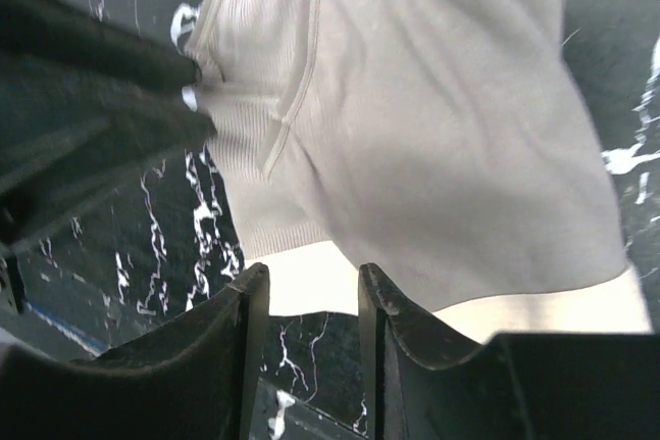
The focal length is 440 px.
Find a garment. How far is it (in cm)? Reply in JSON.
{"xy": [404, 147], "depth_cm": 17.3}
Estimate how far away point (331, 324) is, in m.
0.25
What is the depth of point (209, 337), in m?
0.08
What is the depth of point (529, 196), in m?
0.16
